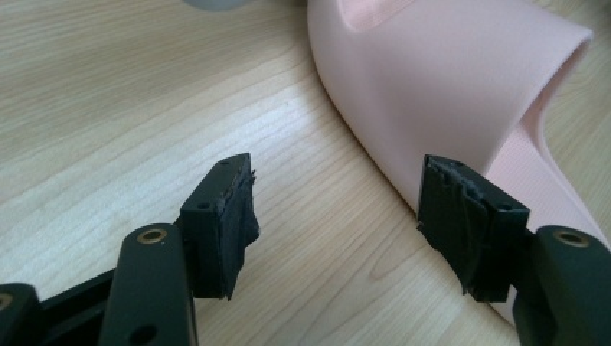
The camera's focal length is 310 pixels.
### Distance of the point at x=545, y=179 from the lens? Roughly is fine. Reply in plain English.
The depth of the point at x=545, y=179 is 0.19 meters.

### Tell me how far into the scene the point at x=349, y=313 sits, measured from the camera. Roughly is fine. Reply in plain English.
The z-distance from the camera to the point at x=349, y=313 is 0.15 meters.

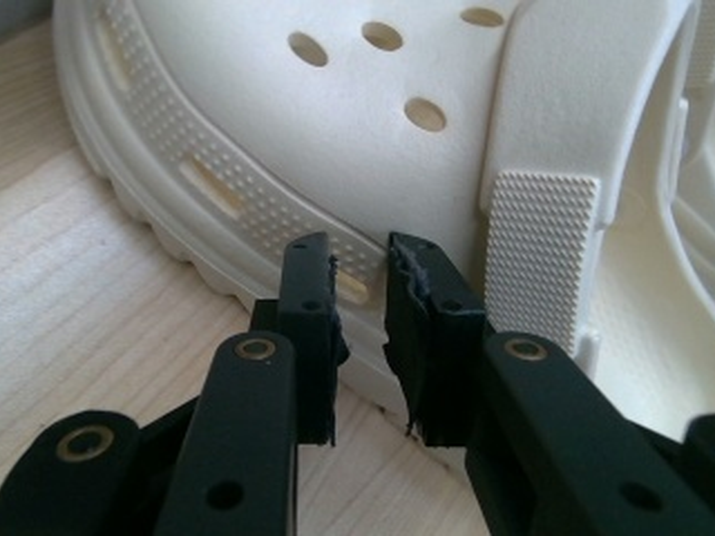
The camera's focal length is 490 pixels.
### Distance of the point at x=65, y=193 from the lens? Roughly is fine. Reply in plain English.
The depth of the point at x=65, y=193 is 0.13 meters.

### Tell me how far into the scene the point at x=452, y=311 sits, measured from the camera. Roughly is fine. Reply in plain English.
The z-distance from the camera to the point at x=452, y=311 is 0.08 meters.

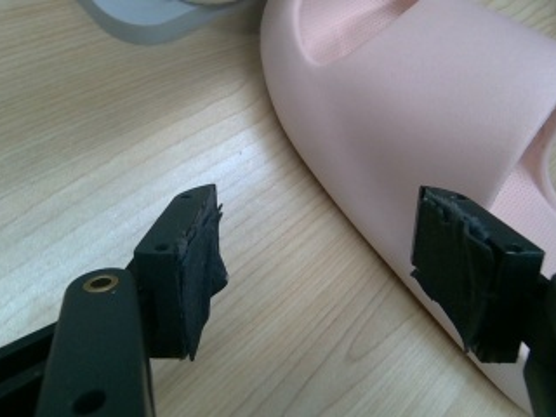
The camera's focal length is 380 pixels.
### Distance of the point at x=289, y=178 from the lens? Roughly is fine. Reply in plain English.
The depth of the point at x=289, y=178 is 0.18 meters.

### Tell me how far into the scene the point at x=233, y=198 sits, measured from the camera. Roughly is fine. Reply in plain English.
The z-distance from the camera to the point at x=233, y=198 is 0.16 meters.

